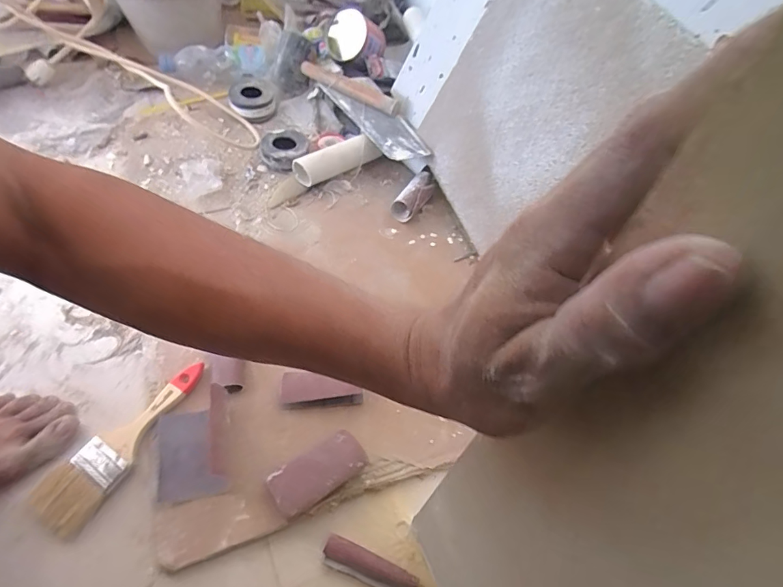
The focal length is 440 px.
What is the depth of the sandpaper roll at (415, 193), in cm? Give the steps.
Opposite edges: (432, 175), (394, 219)
Real span parallel to the image plane ~ 10.1 cm
Span in the image = sqrt((432 - 394)**2 + (219 - 175)**2) = 58 px
Depth = focal length * real span / span in the image = 440 * 10.1 / 58 = 76.6 cm
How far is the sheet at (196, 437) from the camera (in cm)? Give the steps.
Opposite edges: (212, 384), (212, 496)
Real span parallel to the image plane ~ 12.1 cm
Span in the image = 496 - 384 = 112 px
Depth = focal length * real span / span in the image = 440 * 12.1 / 112 = 47.5 cm
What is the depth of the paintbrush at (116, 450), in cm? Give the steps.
Opposite edges: (201, 361), (53, 534)
Real span parallel to the image plane ~ 25.7 cm
Span in the image = sqrt((201 - 53)**2 + (534 - 361)**2) = 228 px
Depth = focal length * real span / span in the image = 440 * 25.7 / 228 = 49.6 cm
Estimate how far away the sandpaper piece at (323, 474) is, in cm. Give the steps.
Opposite edges: (274, 502), (360, 444)
Real span parallel to the image plane ~ 11.4 cm
Span in the image = sqrt((360 - 274)**2 + (502 - 444)**2) = 104 px
Depth = focal length * real span / span in the image = 440 * 11.4 / 104 = 48.2 cm
